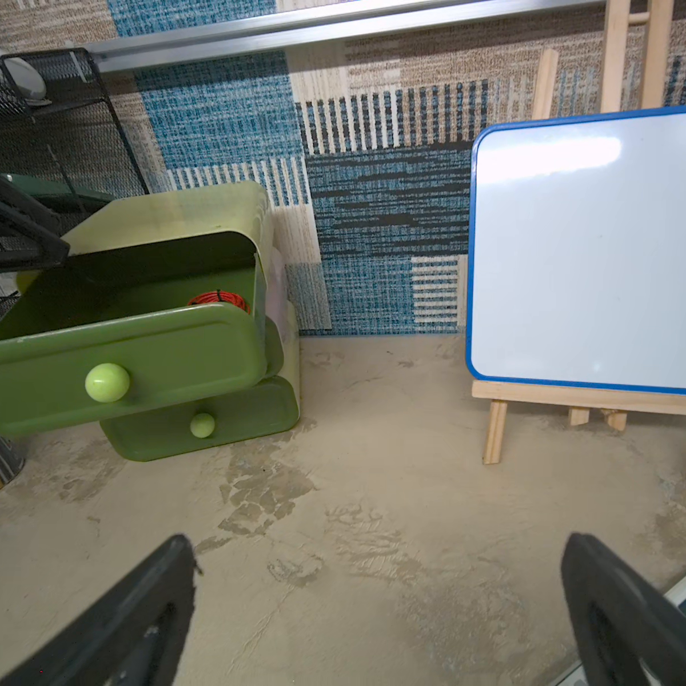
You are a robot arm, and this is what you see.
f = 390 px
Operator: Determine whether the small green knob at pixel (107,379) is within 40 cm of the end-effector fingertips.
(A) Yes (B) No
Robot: (A) Yes
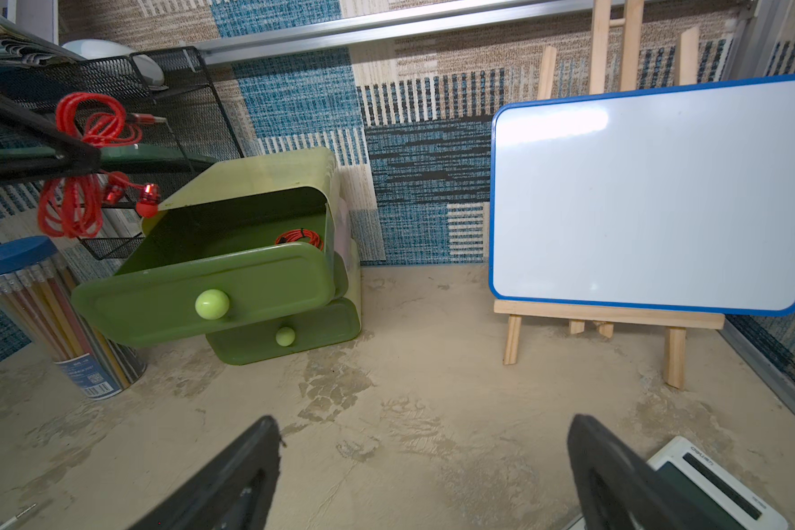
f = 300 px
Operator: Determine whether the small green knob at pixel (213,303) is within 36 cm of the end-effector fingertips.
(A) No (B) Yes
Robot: (B) Yes
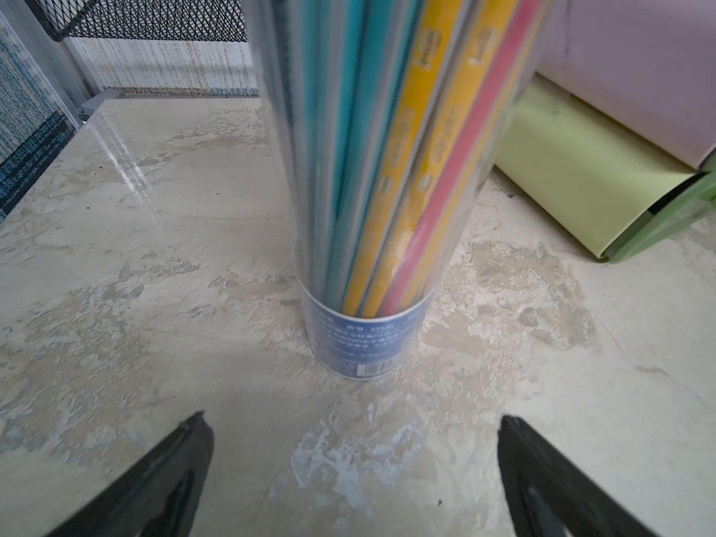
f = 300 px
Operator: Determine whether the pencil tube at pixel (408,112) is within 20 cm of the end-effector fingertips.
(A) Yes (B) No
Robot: (A) Yes
